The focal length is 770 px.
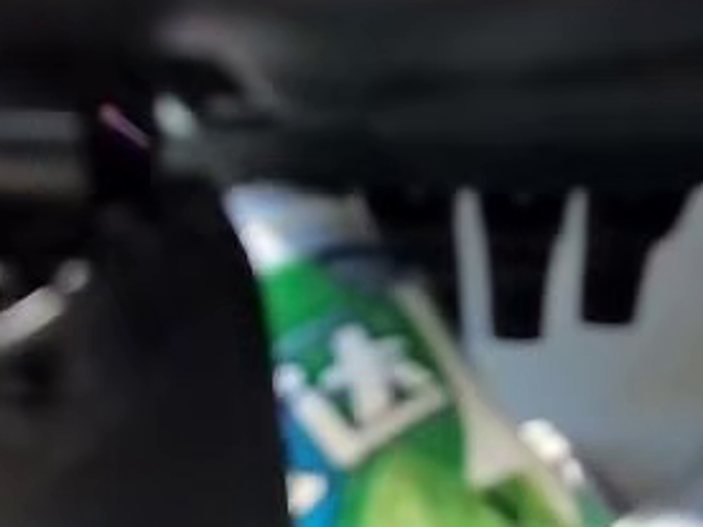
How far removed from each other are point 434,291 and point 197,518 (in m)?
0.05

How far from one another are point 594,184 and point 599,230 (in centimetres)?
5.0

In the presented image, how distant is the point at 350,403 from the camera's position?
9.4cm

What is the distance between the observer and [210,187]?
0.07 metres

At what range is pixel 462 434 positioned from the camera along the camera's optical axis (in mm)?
93

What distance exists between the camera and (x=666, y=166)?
0.07 m

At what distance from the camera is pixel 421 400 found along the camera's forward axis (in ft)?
0.31

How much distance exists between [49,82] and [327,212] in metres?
0.04

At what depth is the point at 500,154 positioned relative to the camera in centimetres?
6.8

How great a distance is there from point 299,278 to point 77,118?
4.0 cm

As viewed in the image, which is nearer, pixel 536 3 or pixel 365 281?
pixel 536 3

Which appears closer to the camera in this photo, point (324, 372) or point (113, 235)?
point (113, 235)

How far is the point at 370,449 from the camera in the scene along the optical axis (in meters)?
0.09

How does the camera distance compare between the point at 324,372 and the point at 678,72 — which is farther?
the point at 324,372

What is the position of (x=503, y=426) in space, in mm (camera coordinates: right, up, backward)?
(19, -21, -96)

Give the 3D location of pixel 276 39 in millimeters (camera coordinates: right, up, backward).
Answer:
(-5, 16, -60)

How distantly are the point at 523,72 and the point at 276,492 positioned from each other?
0.04 metres

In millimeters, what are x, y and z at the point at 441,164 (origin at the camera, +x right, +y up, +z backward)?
(8, 9, -72)

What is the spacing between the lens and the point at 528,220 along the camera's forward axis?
0.454ft

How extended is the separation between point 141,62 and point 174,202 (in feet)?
0.04

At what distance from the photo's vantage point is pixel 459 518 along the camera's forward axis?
0.09 metres
